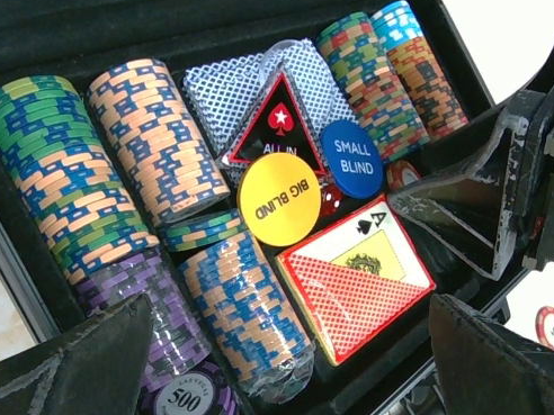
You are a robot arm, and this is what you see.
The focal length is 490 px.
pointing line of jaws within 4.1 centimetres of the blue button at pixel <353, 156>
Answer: no
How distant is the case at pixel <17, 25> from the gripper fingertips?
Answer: 14.5 centimetres
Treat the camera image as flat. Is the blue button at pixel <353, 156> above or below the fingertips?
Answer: above
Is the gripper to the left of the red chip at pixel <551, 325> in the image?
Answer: yes
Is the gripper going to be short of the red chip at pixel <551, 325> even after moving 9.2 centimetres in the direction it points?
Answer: yes
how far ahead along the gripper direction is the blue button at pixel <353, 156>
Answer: 14.2 centimetres
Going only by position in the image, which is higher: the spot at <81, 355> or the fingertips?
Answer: the fingertips
